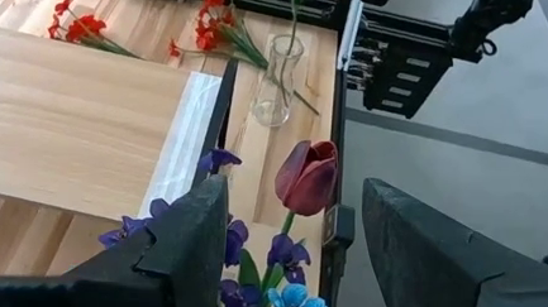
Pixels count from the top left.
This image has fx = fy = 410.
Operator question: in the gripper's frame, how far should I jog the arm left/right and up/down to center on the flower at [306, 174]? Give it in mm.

right by 14, then down by 51

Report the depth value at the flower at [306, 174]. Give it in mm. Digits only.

236

